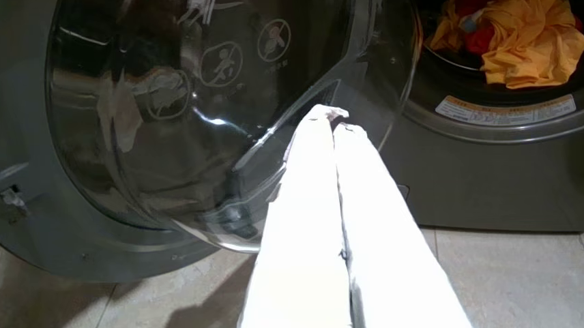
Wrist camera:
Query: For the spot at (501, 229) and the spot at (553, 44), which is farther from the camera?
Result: The spot at (501, 229).
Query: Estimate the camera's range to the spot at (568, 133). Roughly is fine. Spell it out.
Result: Eighty centimetres.
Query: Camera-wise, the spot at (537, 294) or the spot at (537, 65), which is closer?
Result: The spot at (537, 65).
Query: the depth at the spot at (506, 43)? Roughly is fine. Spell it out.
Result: Eighty-two centimetres.
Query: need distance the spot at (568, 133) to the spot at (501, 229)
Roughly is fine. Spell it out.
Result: Twenty-nine centimetres.
